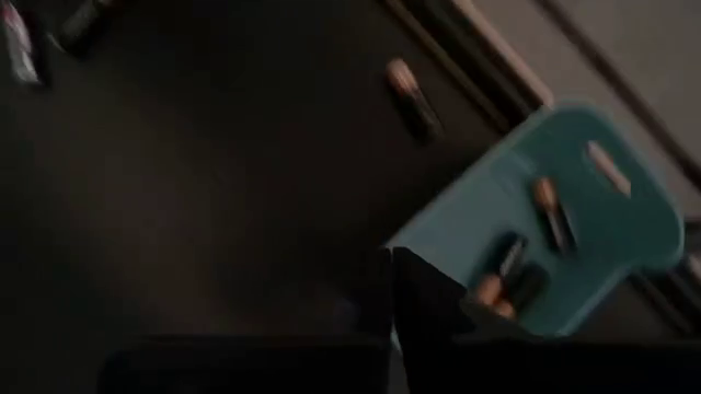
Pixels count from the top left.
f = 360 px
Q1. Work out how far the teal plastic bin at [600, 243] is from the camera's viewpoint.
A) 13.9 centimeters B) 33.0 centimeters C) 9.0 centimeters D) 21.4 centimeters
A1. D

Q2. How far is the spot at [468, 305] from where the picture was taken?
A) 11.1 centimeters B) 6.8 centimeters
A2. B

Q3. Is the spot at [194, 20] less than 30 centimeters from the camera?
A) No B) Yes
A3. B

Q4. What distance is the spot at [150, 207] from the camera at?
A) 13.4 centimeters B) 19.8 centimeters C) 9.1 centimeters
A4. B

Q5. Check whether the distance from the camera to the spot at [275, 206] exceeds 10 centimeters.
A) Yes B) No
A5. A

